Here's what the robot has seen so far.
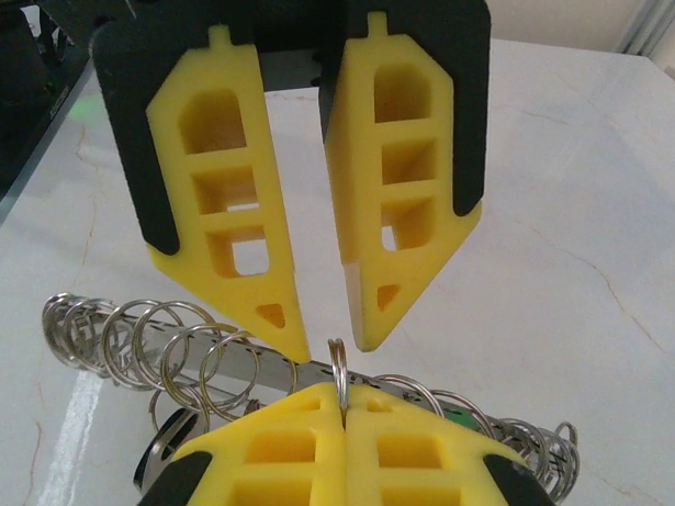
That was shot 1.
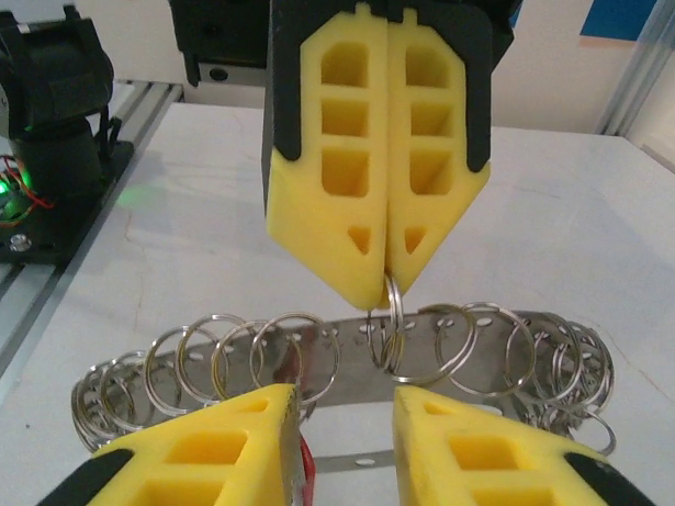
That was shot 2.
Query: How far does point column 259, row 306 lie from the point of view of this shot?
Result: 32.0 cm.
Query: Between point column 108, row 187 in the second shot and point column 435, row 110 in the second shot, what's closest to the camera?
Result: Point column 435, row 110 in the second shot.
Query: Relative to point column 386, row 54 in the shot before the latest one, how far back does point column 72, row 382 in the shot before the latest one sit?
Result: 14.0 cm.
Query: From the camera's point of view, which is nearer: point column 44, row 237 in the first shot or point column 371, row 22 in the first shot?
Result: Point column 371, row 22 in the first shot.
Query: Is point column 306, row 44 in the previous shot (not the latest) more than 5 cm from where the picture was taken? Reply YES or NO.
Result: YES.
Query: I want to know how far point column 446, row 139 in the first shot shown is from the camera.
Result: 8.1 cm.
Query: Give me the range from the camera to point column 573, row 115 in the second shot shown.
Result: 73.6 cm.
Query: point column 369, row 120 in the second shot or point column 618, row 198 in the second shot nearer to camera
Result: Point column 369, row 120 in the second shot.
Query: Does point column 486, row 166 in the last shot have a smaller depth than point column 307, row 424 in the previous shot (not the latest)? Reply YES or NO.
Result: NO.
